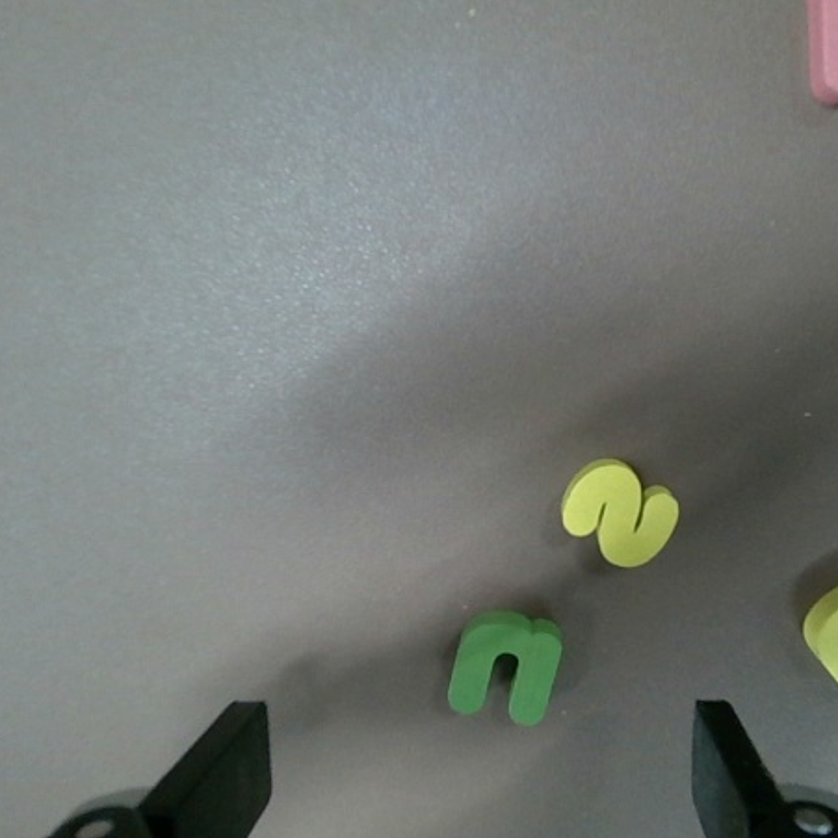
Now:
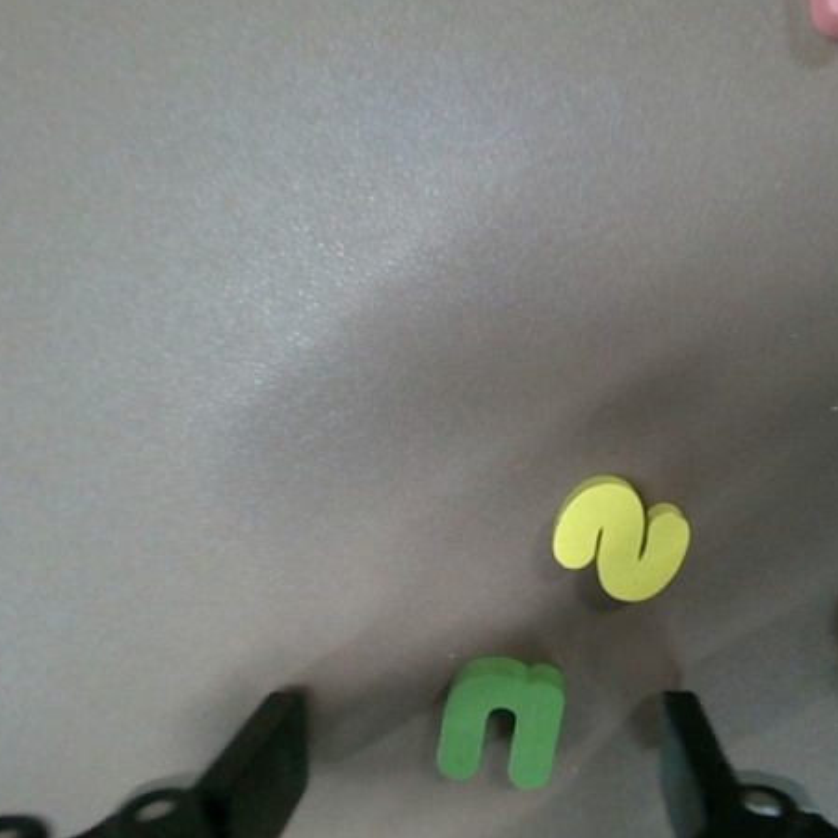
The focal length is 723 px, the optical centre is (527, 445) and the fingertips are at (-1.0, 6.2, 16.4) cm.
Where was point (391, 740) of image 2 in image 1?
[406, 680]
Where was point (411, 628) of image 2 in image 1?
[429, 585]
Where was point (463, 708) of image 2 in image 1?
[473, 653]
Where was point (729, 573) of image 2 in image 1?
[708, 548]
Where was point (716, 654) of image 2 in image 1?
[692, 619]
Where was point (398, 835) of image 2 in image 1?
[408, 764]
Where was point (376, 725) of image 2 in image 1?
[394, 667]
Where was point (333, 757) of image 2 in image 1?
[350, 699]
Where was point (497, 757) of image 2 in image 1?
[499, 696]
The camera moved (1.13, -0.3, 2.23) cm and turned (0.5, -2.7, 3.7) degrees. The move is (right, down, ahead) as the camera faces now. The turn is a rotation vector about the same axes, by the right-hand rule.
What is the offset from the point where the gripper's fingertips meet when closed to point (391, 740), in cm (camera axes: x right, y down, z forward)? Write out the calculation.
Match in image 1: (406, 680)
Lens distortion: small
With the camera's turn undone = (406, 680) rotated by (-0.5, 2.7, -3.7) degrees = (456, 692)
Shift in x = 456 - 391 = 65 px
Pixels from centre = 456 - 527 = -71 px
Depth = (focal length · move right - pixels from centre · move ahead) / shift = (723 · 1.13 - (-71) · 2.23) / 65 = (816.99 - (-158.33)) / 65 = 975.32 / 65 = 15.0 cm
Right of the camera = (x - centre x) · depth / focal length = (391 - 527) · 15.0 / 723 = -2.8 cm
Down from the camera = (y - centre y) · depth / focal length = (740 - 445) · 15.0 / 723 = 6.1 cm
From the fingertips = (right, down, depth) - fingertips = (-2.8, 6.1, 15.0) - (-1.0, 6.2, 16.4) = (-1.8, -0.1, -1.4) cm
Between the fingers? yes
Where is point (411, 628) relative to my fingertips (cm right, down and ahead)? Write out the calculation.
Match in image 1: (429, 585)
Lens distortion: small
With the camera's turn undone = (429, 585) rotated by (-0.5, 2.7, -3.7) degrees = (473, 596)
Shift in x = 473 - 411 = 62 px
Pixels from centre = 473 - 527 = -54 px
Depth = (focal length · move right - pixels from centre · move ahead) / shift = (723 · 1.13 - (-54) · 2.23) / 62 = (816.99 - (-120.42)) / 62 = 937.41 / 62 = 15.1 cm
Right of the camera = (x - centre x) · depth / focal length = (411 - 527) · 15.1 / 723 = -2.4 cm
Down from the camera = (y - centre y) · depth / focal length = (628 - 445) · 15.1 / 723 = 3.8 cm
From the fingertips = (right, down, depth) - fingertips = (-2.4, 3.8, 15.1) - (-1.0, 6.2, 16.4) = (-1.4, -2.4, -1.3) cm
Between the fingers? no
